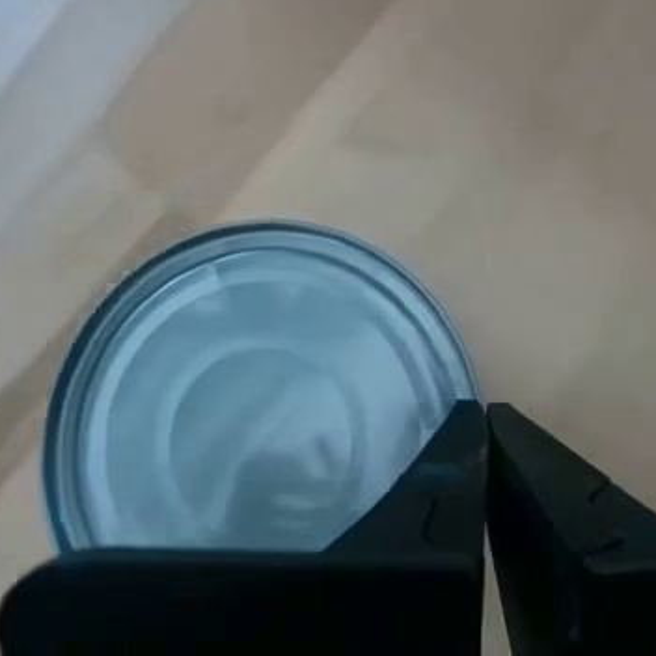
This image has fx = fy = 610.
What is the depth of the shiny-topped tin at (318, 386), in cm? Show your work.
Physical size ≈ 8.6 cm
Edges: (57, 384), (476, 388)
Size in the image = √((476 − 57)² + (388 − 384)²) = 419 px
Distance from the camera = focal length × physical size ÷ size in the image = 610 × 8.6 ÷ 419 = 12.5 cm
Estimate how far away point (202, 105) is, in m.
0.14
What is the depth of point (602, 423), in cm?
12.1
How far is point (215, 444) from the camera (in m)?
0.12
